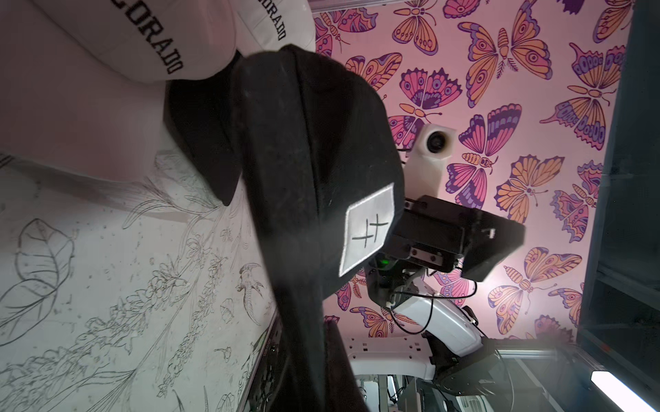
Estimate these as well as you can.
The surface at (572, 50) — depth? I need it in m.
Looks like 0.59 m.
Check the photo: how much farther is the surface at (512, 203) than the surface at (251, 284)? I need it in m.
It's 0.24 m farther away.
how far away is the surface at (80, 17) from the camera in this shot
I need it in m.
Roughly 0.13 m from the viewpoint.
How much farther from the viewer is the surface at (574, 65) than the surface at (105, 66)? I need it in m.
Approximately 0.43 m.
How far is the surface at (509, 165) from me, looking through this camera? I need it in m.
0.66 m from the camera.
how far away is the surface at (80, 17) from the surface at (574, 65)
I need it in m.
0.96 m or so.
